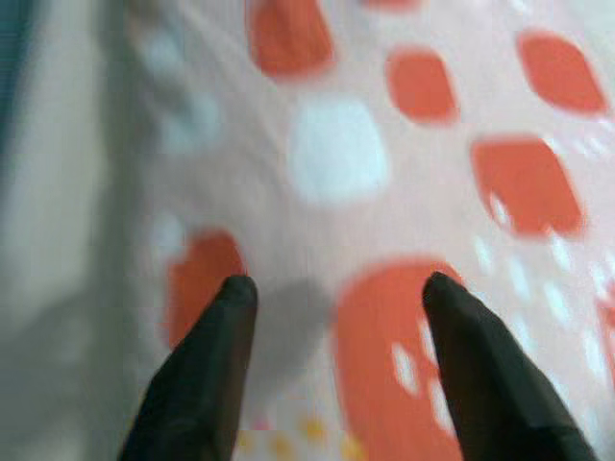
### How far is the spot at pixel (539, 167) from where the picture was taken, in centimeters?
18.5

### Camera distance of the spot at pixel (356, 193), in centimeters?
16.1

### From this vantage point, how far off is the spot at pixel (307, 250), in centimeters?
15.3

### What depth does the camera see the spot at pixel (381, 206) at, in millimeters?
161

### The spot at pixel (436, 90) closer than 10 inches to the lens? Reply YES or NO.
YES

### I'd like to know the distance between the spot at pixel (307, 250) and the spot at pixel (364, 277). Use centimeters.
2.5

